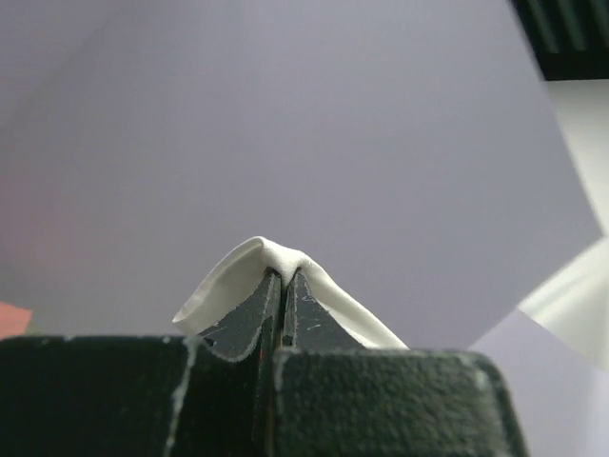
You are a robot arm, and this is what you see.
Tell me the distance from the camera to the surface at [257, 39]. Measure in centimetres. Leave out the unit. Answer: 61.8
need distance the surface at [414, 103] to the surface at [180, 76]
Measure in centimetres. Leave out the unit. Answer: 41.5
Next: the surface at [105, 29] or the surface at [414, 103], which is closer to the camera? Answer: surface at [105, 29]
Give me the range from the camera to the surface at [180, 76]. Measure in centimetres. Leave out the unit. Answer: 61.7
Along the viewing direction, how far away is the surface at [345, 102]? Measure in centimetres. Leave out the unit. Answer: 66.7
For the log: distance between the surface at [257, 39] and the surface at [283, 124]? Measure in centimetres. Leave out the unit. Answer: 14.3
